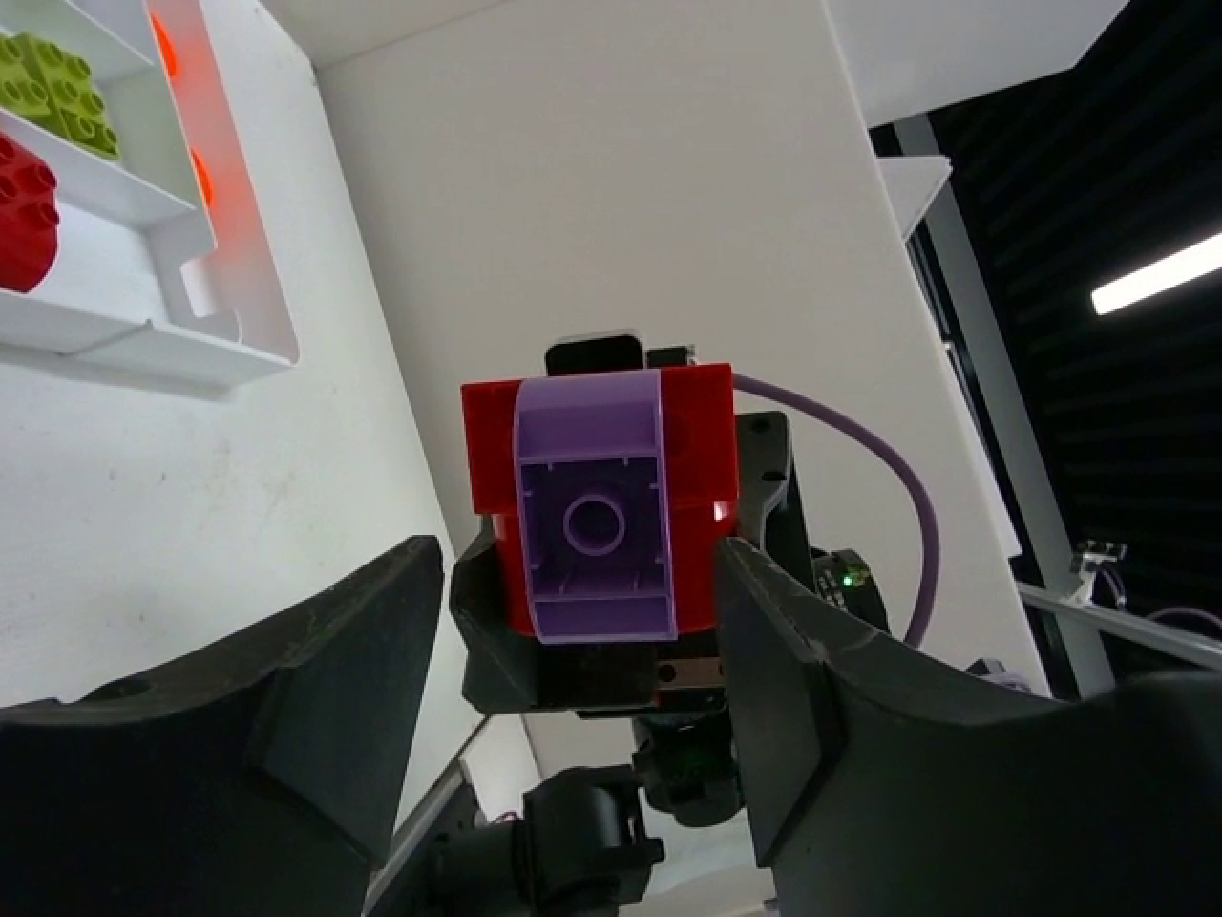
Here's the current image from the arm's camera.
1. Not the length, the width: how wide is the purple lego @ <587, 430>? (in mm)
Roughly 32 mm.
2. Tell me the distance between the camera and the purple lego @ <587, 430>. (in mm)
161 mm or so.
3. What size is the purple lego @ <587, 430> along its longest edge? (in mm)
Approximately 60 mm.
